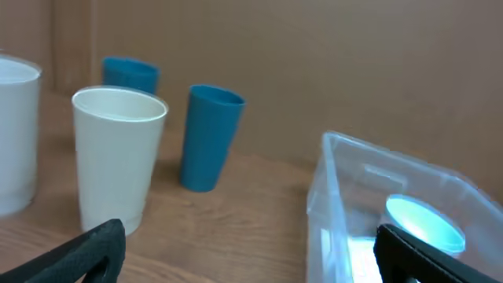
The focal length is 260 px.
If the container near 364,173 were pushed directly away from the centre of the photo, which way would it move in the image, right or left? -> right
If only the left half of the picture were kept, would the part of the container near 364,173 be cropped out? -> yes
